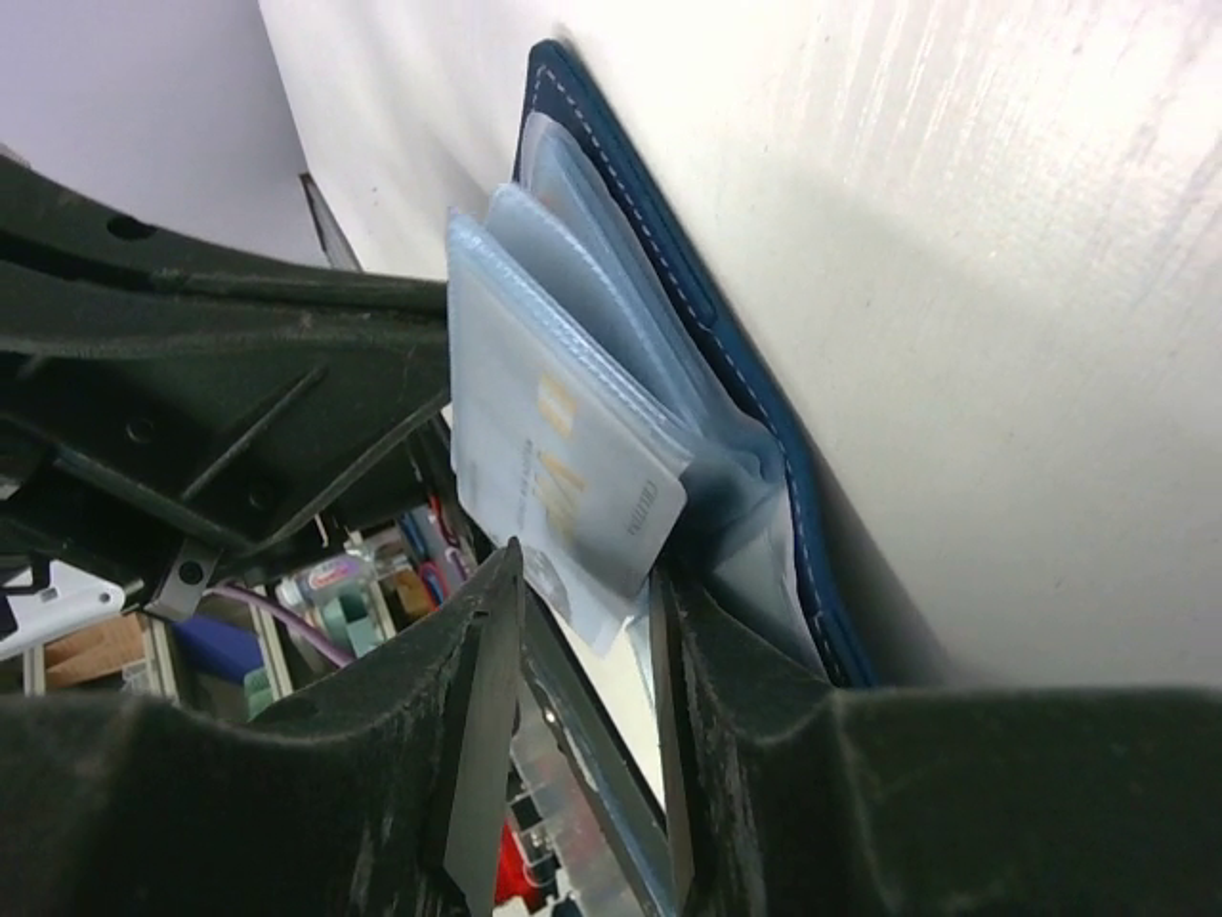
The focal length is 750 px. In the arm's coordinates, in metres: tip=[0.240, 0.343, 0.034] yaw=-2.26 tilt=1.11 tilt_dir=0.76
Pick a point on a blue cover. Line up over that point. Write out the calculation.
Blue cover: pixel (562, 90)
Spot straight below the gripper: (585, 561)
Error right in the picture ≈ -0.030 m
Error up in the picture ≈ 0.078 m
Picture right, in the arm's axes = (cos(yaw), sin(yaw)) = (cos(-2.26), sin(-2.26)) = (-0.636, -0.772)
Picture up, in the arm's axes = (-sin(yaw), cos(yaw)) = (0.772, -0.636)
Move = error right × picture right + error up × picture up = -0.030 × (-0.636, -0.772) + 0.078 × (0.772, -0.636) = (0.079, -0.026) m
Goal = tip + move = (0.240, 0.343) + (0.079, -0.026) = (0.319, 0.317) m
Length of the move = √(0.079² + (-0.026)²) = 0.083 m
Lined up to begin with (within 0.02 m)? 0.083 ≥ 0.02, so no
